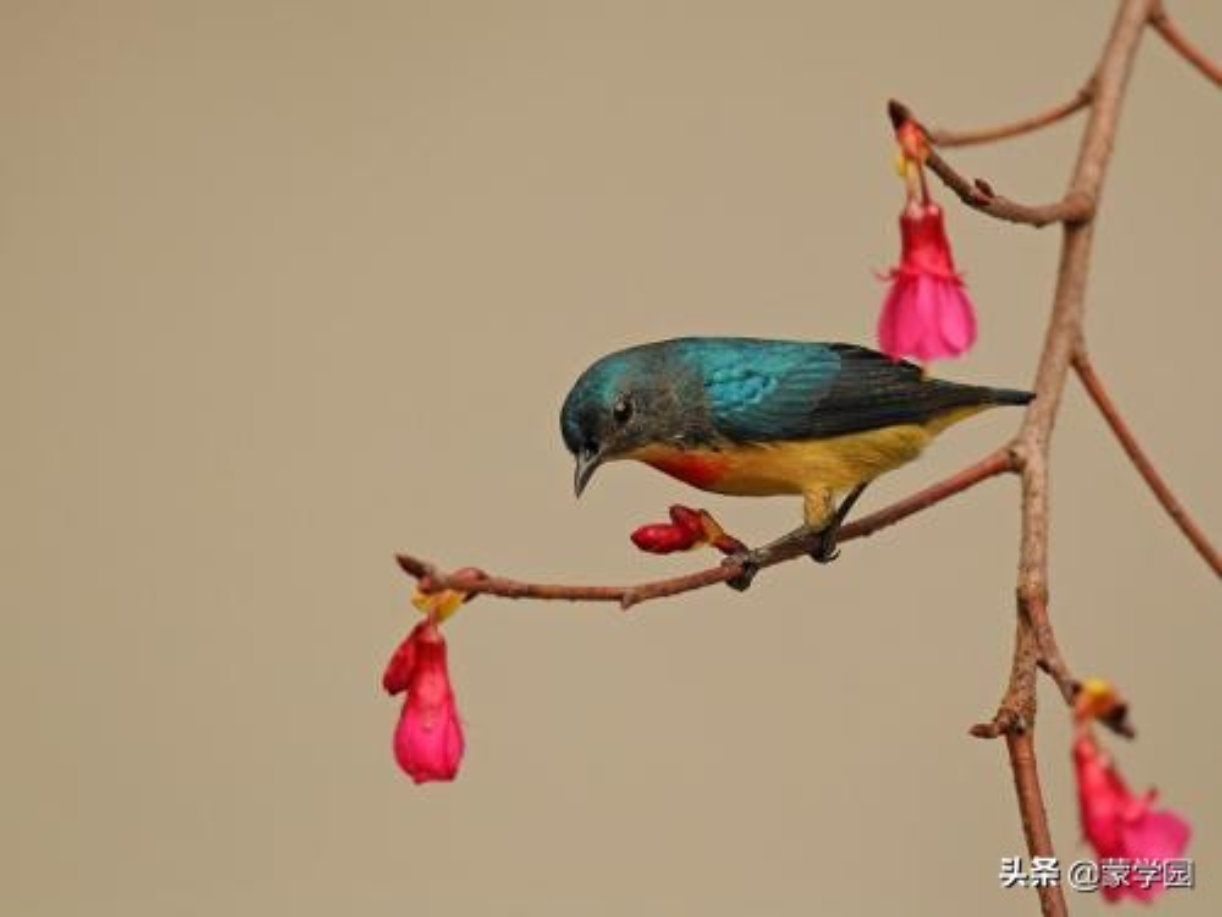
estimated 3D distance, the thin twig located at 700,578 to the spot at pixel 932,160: 67mm
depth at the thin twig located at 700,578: 392mm
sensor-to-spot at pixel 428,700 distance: 397mm
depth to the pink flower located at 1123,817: 354mm
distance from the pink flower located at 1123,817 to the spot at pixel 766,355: 174mm
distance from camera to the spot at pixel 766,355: 511mm
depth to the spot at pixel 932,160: 376mm
